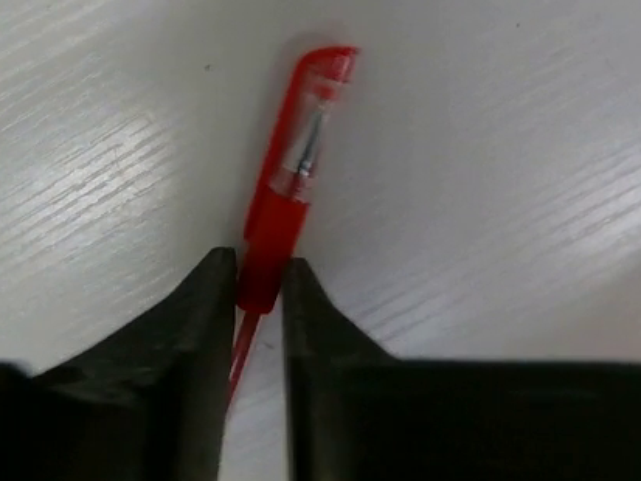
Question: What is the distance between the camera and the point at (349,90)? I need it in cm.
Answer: Roughly 14.0 centimetres from the viewpoint.

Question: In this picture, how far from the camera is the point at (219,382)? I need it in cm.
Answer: The point at (219,382) sits about 11.6 centimetres away.

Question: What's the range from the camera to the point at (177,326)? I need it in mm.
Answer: I'd estimate 95 millimetres.

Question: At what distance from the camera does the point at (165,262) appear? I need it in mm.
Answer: Somewhere near 151 millimetres.

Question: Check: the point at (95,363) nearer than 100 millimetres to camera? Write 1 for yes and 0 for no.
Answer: 1

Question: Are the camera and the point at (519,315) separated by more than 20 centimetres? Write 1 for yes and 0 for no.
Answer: 0

